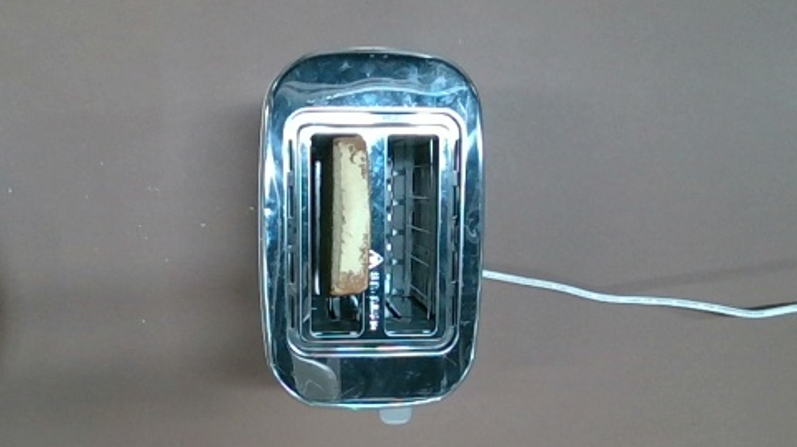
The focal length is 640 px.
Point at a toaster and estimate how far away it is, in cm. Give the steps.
Pixel: (371, 168)
Endpoints: (371, 50), (371, 406)
Apparent span = 406 − 50 = 356 px
Actual span ≈ 25.0 cm
Depth = focal length × actual span ÷ apparent span = 640 × 25.0 ÷ 356 = 44.9 cm
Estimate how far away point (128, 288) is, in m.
0.616
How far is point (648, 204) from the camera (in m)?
0.636
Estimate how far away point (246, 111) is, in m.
0.603
